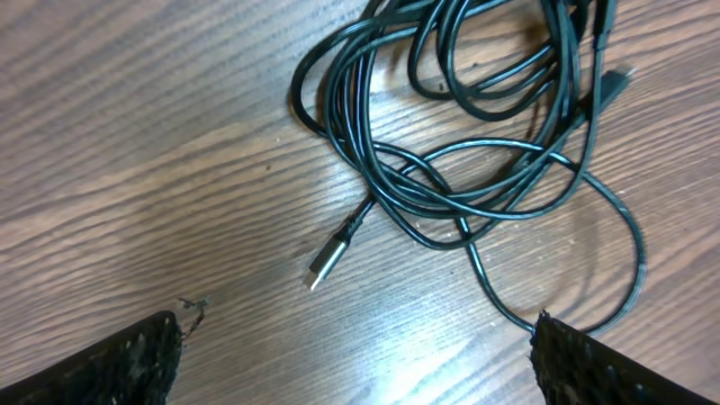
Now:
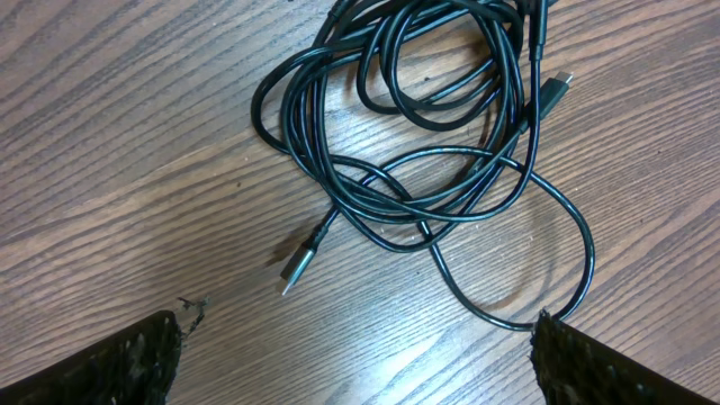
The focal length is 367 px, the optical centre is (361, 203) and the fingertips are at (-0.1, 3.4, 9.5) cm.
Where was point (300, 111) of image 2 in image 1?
[344, 90]
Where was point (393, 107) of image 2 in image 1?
[440, 92]
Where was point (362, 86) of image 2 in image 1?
[414, 66]
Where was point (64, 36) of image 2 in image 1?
out of view
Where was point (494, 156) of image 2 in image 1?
[544, 151]
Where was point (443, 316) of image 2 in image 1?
[475, 320]
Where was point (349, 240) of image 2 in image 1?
[382, 233]
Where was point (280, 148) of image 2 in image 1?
[316, 130]
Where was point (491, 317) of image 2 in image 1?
[524, 323]
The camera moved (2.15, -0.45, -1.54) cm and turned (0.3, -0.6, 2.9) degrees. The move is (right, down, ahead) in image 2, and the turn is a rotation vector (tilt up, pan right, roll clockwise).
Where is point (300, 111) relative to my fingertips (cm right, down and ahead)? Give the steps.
Same point in image 1: (344, 90)
Lens distortion: small
Corrected for the turn = (344, 90) rotated by (-0.3, 0.6, -2.9) degrees = (342, 93)
Disparity in x = 342 - 300 = 42 px
Pixels from centre = 342 - 361 = -19 px
Depth = (focal length × move right - pixels from centre × move ahead) / disparity = (367 × 2.15 - (-19) × (-1.54)) / 42 = (789.05 - 29.26) / 42 = 759.79 / 42 = 18.1 cm
Right of the camera = (x - centre x) × depth / focal length = (300 - 361) × 18.1 / 367 = -3.0 cm
Down from the camera = (y - centre y) × depth / focal length = (111 - 203) × 18.1 / 367 = -4.5 cm
Offset = (right, down, depth) - fingertips = (-3.0, -4.5, 18.1) - (-0.1, 3.4, 9.5) = (-2.9, -7.9, 8.6) cm
Between the fingers? no
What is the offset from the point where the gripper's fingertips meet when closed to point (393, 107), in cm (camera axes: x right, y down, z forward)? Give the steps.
Same point in image 1: (440, 92)
Lens distortion: small
Corrected for the turn = (440, 92) rotated by (-0.3, 0.6, -2.9) degrees = (438, 90)
Disparity in x = 438 - 393 = 45 px
Pixels from centre = 438 - 361 = 77 px
Depth = (focal length × move right - pixels from centre × move ahead) / disparity = (367 × 2.15 - 77 × (-1.54)) / 45 = (789.05 - (-118.58)) / 45 = 907.63 / 45 = 20.2 cm
Right of the camera = (x - centre x) × depth / focal length = (393 - 361) × 20.2 / 367 = 1.8 cm
Down from the camera = (y - centre y) × depth / focal length = (107 - 203) × 20.2 / 367 = -5.3 cm
Offset = (right, down, depth) - fingertips = (1.8, -5.3, 20.2) - (-0.1, 3.4, 9.5) = (1.9, -8.7, 10.7) cm
Between the fingers? no
